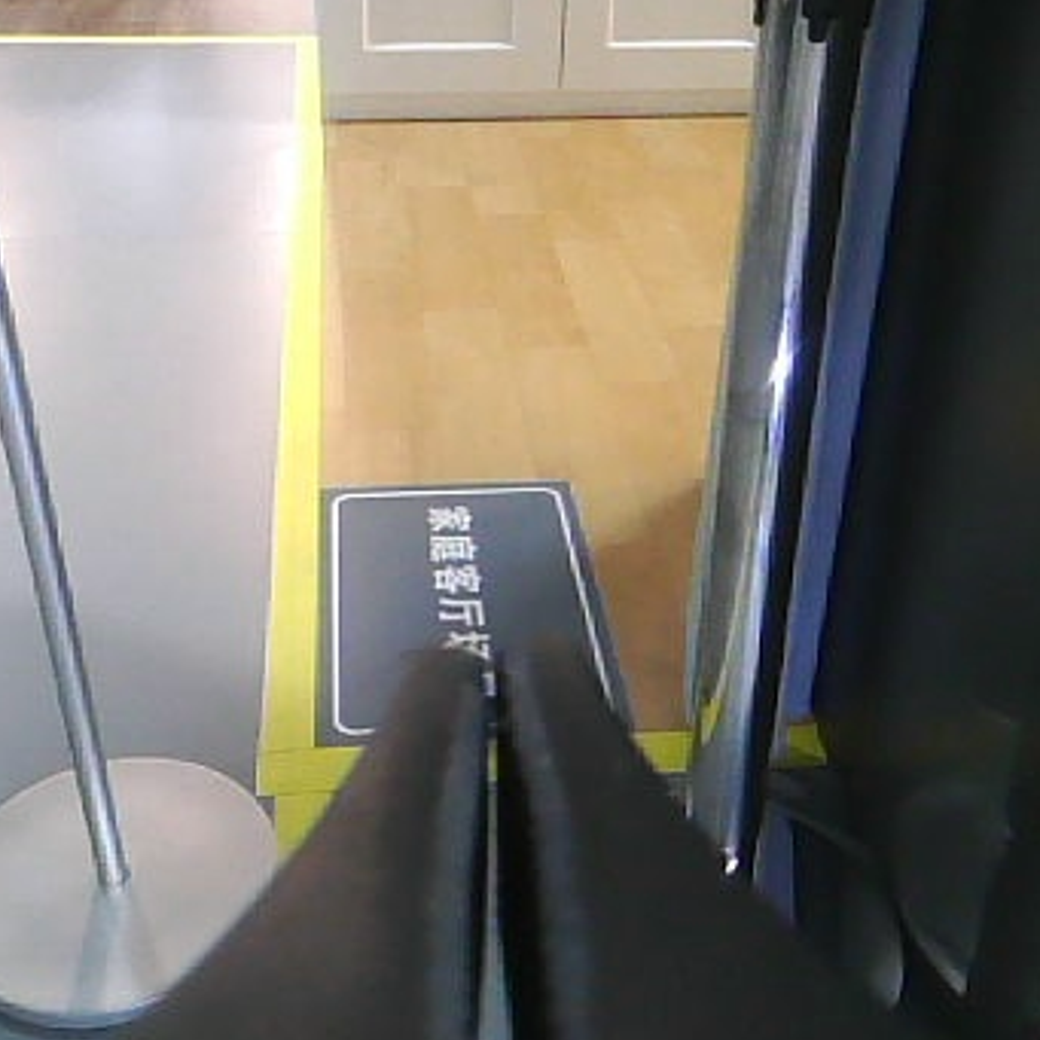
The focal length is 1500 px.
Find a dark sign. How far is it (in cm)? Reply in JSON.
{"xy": [477, 568], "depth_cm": 167.2}
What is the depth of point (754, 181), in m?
0.908
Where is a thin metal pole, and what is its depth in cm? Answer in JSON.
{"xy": [10, 413], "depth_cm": 98.8}
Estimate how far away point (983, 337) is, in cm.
102.0
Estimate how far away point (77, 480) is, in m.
1.819
